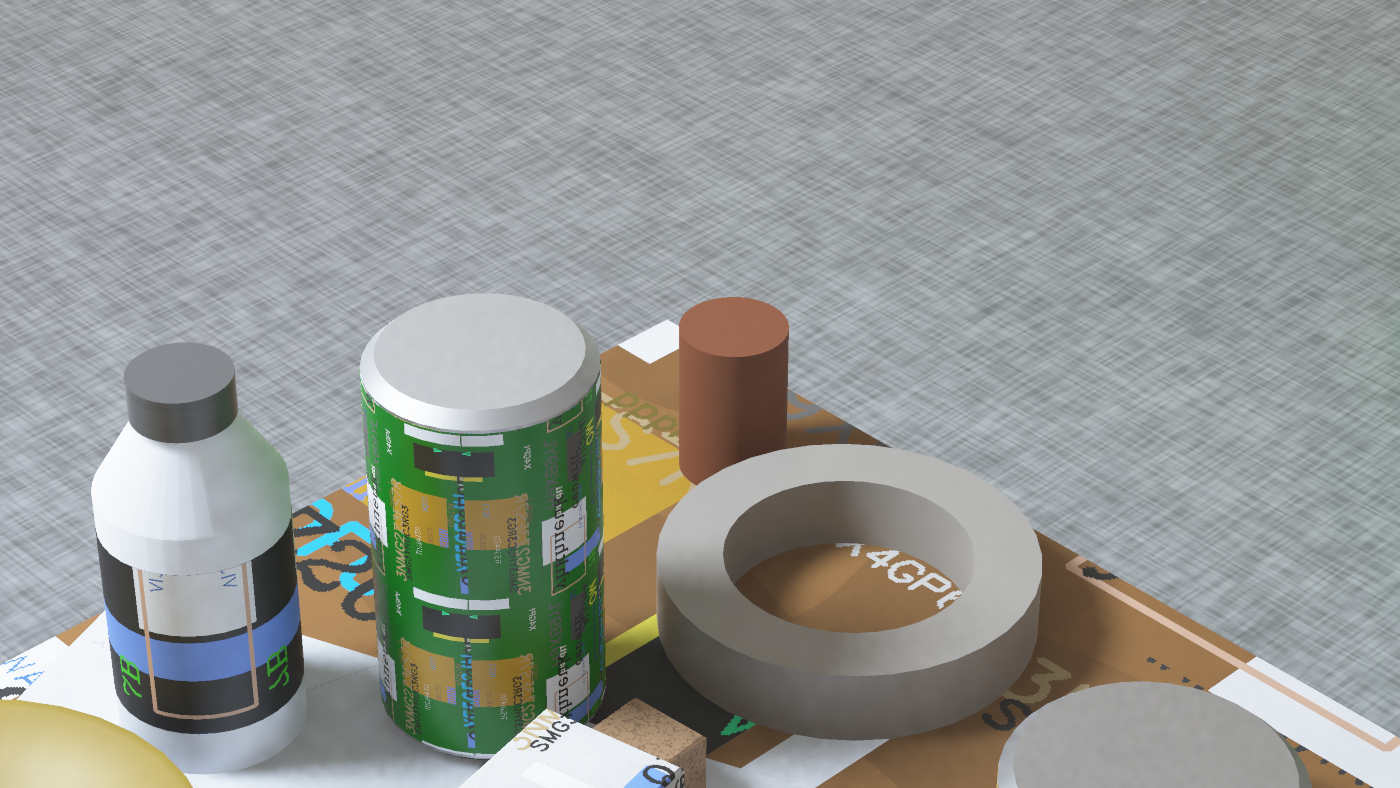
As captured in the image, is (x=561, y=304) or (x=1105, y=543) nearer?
(x=1105, y=543)

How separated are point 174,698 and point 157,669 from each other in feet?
0.034

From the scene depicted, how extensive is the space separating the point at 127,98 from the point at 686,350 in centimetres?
180.5

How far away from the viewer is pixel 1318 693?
0.994 metres

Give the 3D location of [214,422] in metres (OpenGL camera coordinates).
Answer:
(-0.132, -0.008, -0.910)

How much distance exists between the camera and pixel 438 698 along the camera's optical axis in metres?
0.950

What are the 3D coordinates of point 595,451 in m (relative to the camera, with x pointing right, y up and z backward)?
(-0.029, -0.016, -0.927)

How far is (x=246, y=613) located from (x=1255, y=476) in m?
1.500

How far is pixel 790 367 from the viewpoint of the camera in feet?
8.051

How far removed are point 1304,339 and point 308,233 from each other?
2.511ft

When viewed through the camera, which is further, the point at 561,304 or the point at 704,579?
the point at 561,304

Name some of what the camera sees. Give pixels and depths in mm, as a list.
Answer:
- cylinder [731, 384]: 1052 mm

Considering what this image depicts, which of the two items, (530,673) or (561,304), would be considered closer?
(530,673)

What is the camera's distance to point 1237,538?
2.283 meters

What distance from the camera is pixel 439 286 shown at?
8.346ft

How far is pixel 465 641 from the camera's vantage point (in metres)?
0.935

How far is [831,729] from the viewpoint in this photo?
97.4 cm

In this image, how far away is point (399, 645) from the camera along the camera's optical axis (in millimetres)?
949
